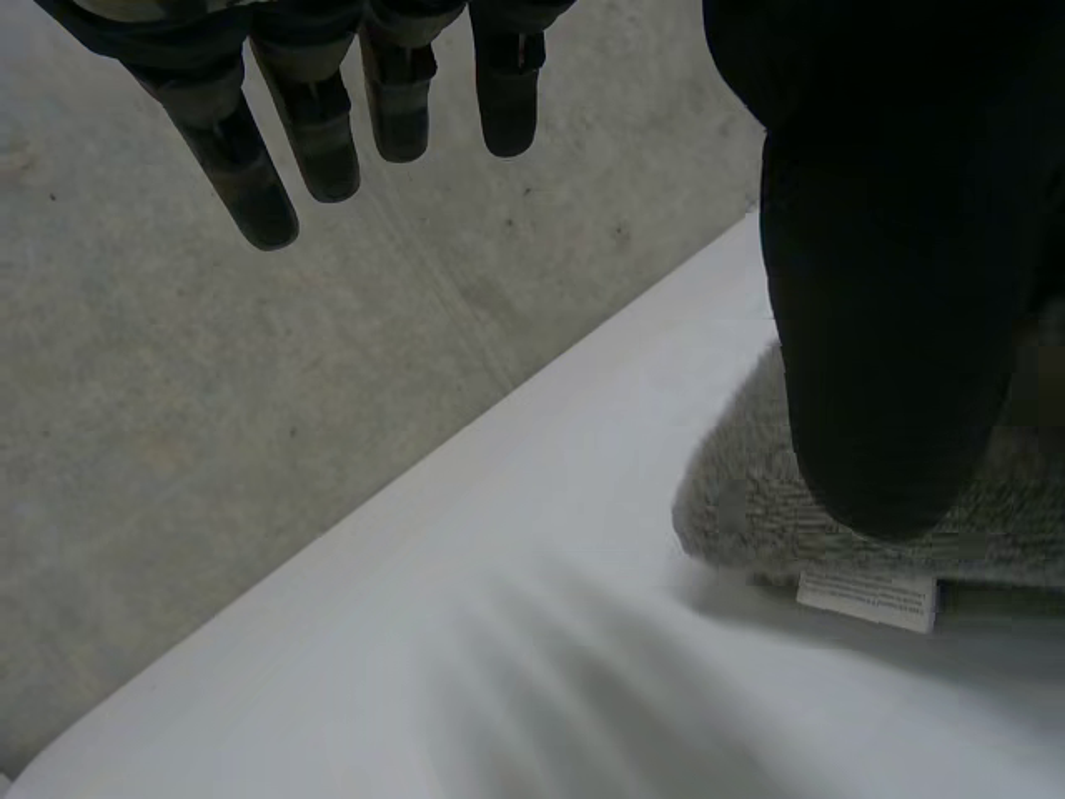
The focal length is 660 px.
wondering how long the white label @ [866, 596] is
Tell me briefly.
A ruler laid along the white label @ [866, 596] would read about 4.5 centimeters.
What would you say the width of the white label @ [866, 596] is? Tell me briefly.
The breadth of the white label @ [866, 596] is about 1.4 centimeters.
